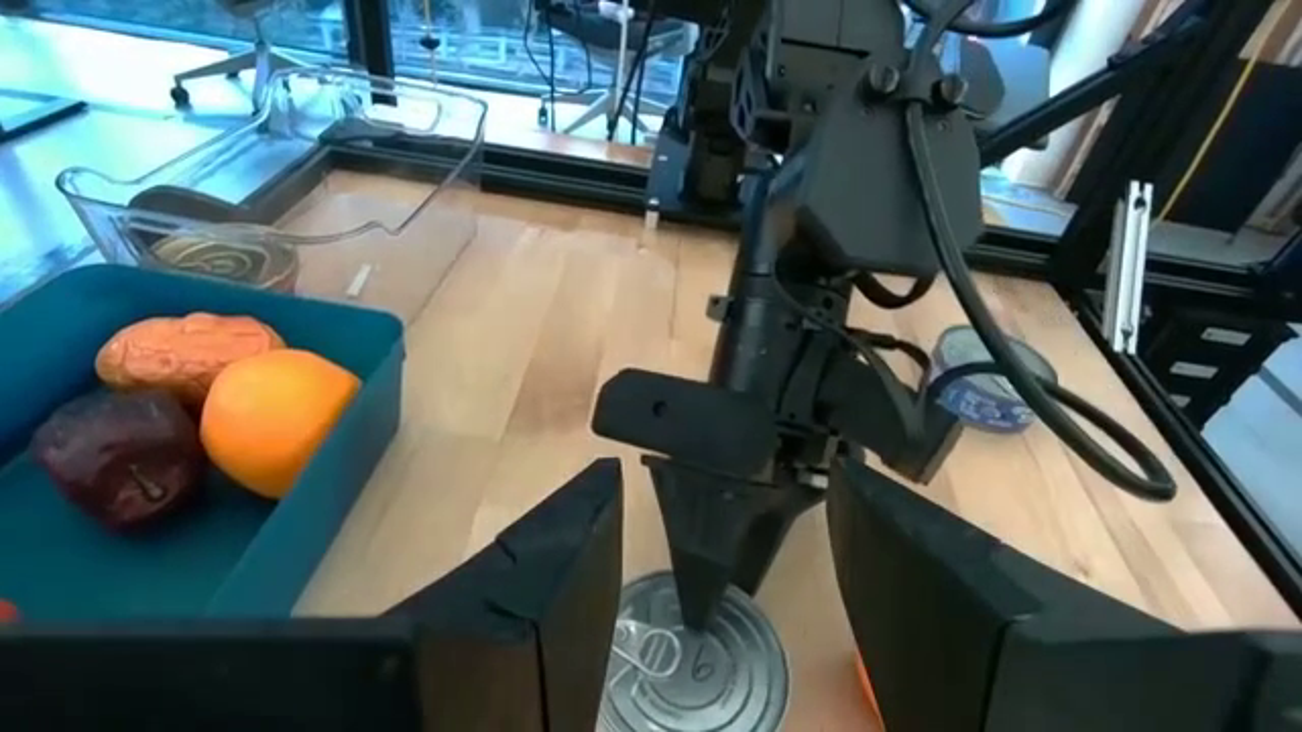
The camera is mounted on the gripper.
Query: Can you estimate how wide the orange fruit located at [281, 393] actually is (metres)?
Result: around 0.060 m
Query: Say the depth of the blue bin located at [196, 582]. Give it in metres.
Result: around 0.302 m
